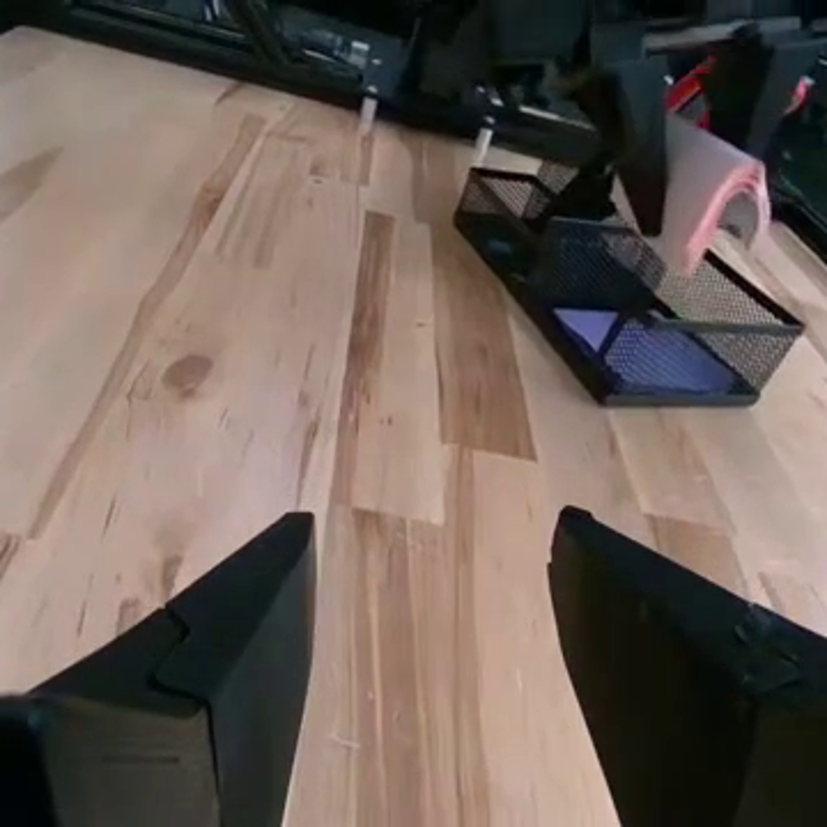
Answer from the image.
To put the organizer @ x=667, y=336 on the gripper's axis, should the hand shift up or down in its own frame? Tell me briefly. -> Go down.
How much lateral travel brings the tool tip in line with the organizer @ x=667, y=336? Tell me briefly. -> Looks like 0.143 m to the right.
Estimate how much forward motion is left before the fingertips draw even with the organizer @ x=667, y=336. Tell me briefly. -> Something like 0.284 m.
